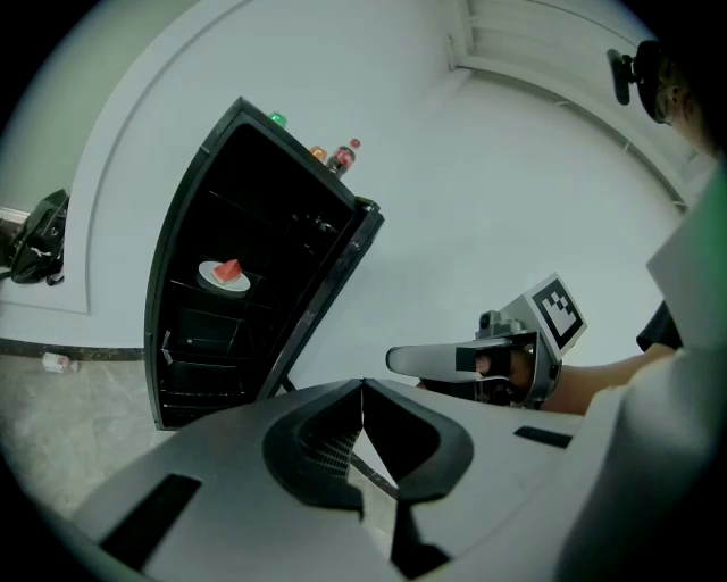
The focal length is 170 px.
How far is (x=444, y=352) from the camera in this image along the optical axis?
144 millimetres

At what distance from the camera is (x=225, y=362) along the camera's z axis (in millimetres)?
624

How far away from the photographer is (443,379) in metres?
0.137

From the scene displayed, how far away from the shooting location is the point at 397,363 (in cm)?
16.3

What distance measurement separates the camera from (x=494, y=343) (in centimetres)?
12.7

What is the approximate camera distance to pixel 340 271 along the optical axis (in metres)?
0.488

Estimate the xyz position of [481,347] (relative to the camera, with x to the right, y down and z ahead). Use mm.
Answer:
(104, 48, 131)

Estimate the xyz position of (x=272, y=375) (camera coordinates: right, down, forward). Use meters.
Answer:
(-0.327, 0.299, 0.542)

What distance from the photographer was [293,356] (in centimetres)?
54.7

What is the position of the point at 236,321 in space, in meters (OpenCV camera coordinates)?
(-0.571, 0.129, 0.672)

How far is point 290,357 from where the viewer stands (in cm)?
53.9

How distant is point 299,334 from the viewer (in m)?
0.518
